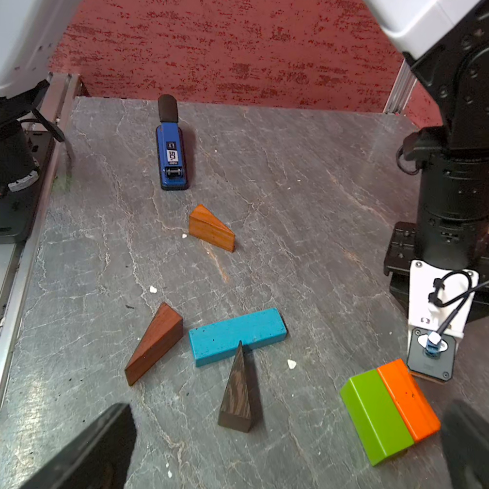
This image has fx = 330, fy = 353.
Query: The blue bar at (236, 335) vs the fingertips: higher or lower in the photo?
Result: The blue bar at (236, 335) is higher in the photo.
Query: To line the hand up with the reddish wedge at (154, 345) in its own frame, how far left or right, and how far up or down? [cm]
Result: In the gripper's frame, pointing the fingers straight at the reddish wedge at (154, 345) calls for a shift of 10.9 centimetres left and 10.9 centimetres down.
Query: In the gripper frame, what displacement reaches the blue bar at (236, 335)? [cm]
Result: The TCP reaches the blue bar at (236, 335) after a tool-frame translation of 4.6 centimetres left, 12.6 centimetres down and 17.6 centimetres forward.
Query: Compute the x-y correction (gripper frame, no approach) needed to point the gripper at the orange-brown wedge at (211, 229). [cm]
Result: The gripper should go 8.7 centimetres left and 7.4 centimetres down.
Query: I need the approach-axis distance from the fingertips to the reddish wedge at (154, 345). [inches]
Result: Around 5.7 inches forward.
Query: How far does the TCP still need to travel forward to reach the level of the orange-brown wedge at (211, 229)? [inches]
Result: Around 11.2 inches forward.
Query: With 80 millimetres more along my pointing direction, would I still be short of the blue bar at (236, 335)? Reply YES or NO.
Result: YES
